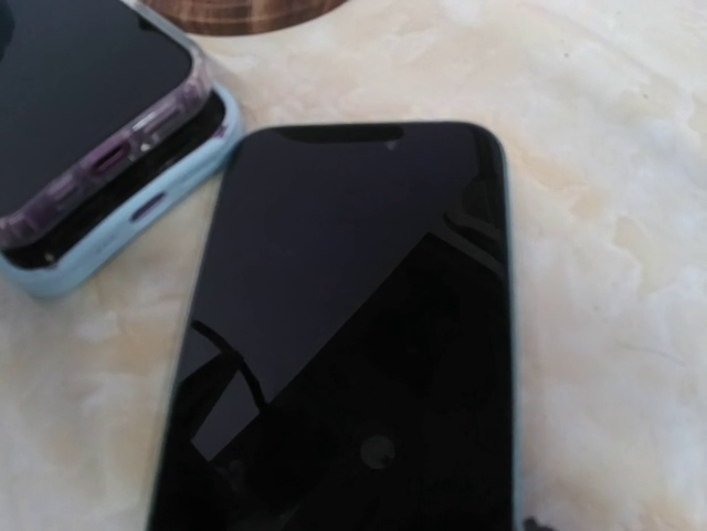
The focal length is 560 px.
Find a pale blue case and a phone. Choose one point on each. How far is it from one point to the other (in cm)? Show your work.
Pale blue case: pixel (116, 231), depth ~ 13.2 cm
Phone: pixel (343, 401), depth ~ 11.2 cm
Gap in the image plane ~ 6.6 cm
Depth gap = 13.2 - 11.2 = 2.0 cm
Total distance = sqrt(gap in the image plane**2 + depth gap**2) = sqrt(6.6**2 + 2.0**2) = 6.9 cm
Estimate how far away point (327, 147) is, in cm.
14.2
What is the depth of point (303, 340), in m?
0.119
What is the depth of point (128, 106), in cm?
13.3
